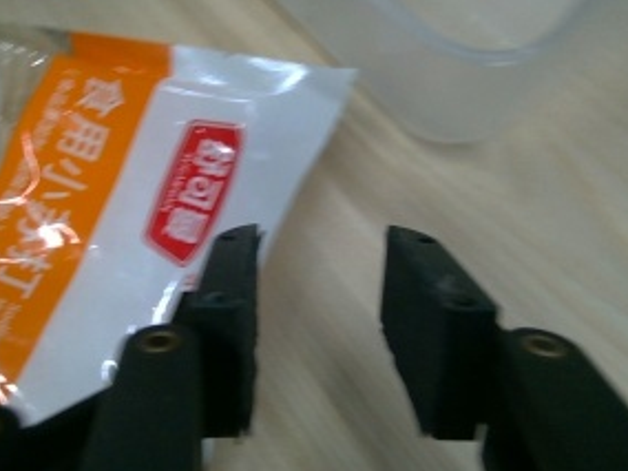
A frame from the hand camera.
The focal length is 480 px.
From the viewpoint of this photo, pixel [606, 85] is 17.5cm away.
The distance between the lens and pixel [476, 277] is 14.7cm.
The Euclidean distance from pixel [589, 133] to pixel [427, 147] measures 5.4cm.
